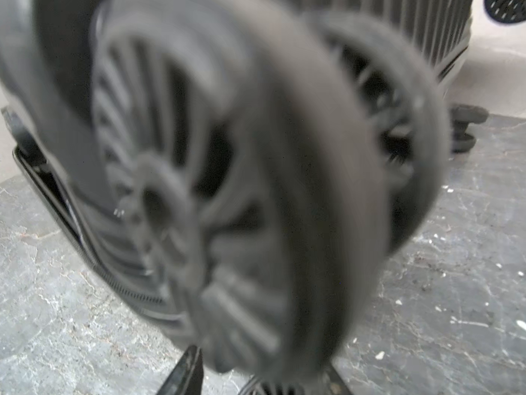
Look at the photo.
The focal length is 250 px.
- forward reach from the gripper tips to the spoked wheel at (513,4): 291 mm
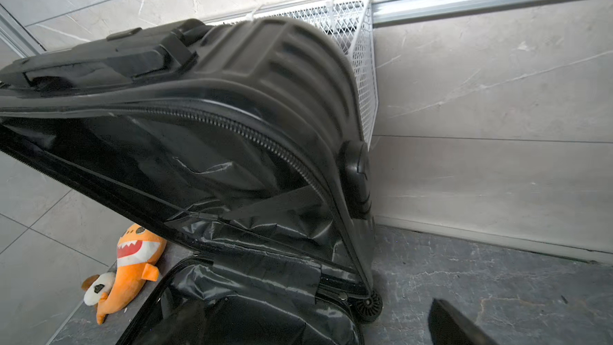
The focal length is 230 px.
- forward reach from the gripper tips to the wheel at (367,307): 208 mm
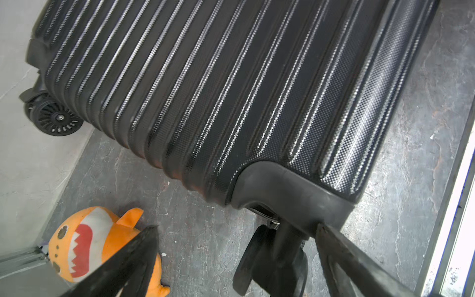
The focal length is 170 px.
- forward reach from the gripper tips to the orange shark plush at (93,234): 131 mm
